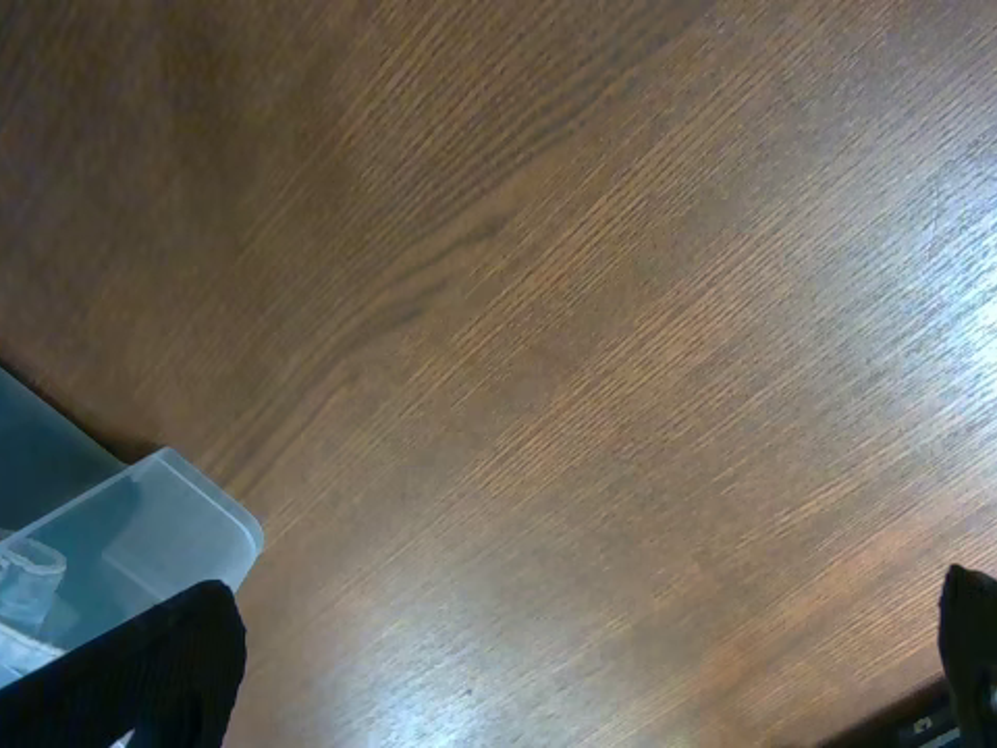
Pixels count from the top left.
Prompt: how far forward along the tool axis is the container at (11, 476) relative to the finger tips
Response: approximately 0.176 metres

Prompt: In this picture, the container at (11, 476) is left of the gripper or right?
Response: left

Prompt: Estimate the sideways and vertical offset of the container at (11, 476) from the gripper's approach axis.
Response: 0.245 metres left and 0.094 metres down

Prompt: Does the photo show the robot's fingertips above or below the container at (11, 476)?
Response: below

